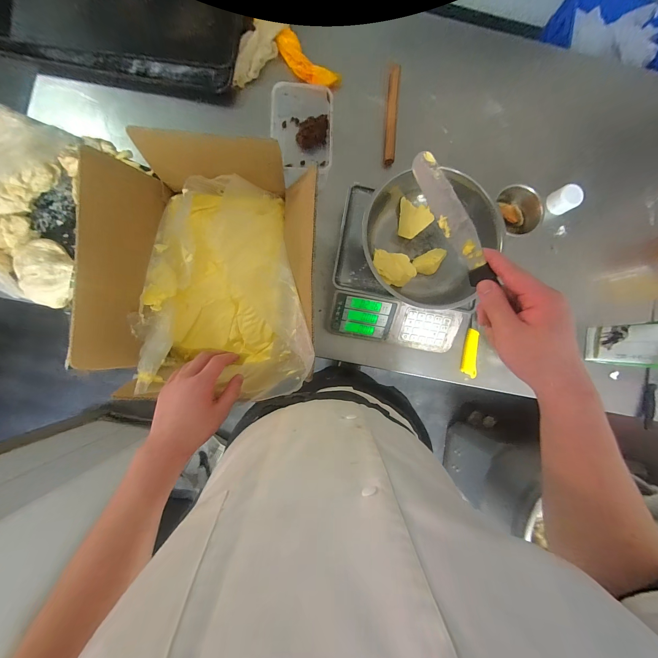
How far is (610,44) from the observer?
4.661 ft

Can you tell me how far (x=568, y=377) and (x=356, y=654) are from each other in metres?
0.29

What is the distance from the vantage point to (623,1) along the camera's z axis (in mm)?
1320

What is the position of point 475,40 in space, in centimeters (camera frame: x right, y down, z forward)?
(35.5, -70.0, 68.3)

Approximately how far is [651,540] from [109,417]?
6.223 ft

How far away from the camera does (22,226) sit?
0.70m

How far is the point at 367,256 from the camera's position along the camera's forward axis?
0.55 m

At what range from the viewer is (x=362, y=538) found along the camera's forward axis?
0.19 m

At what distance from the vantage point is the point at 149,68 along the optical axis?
736 mm

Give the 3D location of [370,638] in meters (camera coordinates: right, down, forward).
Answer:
(0.021, 0.158, 0.144)

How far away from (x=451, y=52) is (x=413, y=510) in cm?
98.6

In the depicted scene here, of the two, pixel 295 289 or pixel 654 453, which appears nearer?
pixel 295 289

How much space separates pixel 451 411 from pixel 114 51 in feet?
6.34

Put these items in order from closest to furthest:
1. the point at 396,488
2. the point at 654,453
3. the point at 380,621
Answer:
1. the point at 380,621
2. the point at 396,488
3. the point at 654,453

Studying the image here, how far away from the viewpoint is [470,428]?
4.989 ft

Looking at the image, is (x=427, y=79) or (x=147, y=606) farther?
(x=427, y=79)

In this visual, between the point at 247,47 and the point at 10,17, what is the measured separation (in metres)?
0.59

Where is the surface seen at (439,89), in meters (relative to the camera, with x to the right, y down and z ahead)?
(0.286, -0.622, 0.729)

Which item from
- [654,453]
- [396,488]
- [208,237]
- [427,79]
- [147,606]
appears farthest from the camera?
[654,453]

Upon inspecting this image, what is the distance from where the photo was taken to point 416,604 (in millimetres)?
154

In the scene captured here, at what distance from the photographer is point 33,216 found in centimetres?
71.3

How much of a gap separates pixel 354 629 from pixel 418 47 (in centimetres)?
103.3

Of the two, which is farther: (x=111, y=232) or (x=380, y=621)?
(x=111, y=232)
